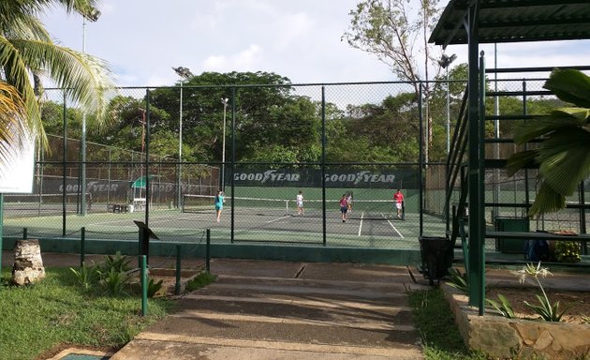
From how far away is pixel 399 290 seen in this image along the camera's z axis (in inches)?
309

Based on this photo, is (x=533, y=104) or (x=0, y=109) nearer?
(x=0, y=109)

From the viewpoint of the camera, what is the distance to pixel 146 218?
34.9ft

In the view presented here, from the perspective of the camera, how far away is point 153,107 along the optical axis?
41844 millimetres

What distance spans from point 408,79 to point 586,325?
30.9m

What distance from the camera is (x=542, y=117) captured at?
4.83 metres

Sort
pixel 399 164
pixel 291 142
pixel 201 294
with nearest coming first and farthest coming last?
1. pixel 201 294
2. pixel 399 164
3. pixel 291 142

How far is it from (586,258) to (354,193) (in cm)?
1214

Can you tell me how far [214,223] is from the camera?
20.2 meters

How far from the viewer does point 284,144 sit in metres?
13.3

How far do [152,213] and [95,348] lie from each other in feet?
73.1

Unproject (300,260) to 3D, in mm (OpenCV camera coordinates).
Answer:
(116, 1809, 10539)

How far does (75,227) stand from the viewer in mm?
18078

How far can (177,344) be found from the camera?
539 centimetres

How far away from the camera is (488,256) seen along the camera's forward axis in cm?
993

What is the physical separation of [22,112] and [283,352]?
15.7 ft

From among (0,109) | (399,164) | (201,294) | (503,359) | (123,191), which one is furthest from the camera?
(123,191)

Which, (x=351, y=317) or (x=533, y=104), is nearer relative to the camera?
(x=351, y=317)

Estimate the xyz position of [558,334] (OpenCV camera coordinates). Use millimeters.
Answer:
(2646, 1546, 4684)

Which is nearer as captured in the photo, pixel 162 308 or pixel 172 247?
pixel 162 308

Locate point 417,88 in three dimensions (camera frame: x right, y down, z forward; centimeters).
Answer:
(276, -206, 1053)

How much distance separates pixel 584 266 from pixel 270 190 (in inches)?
675

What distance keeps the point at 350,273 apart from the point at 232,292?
273 centimetres
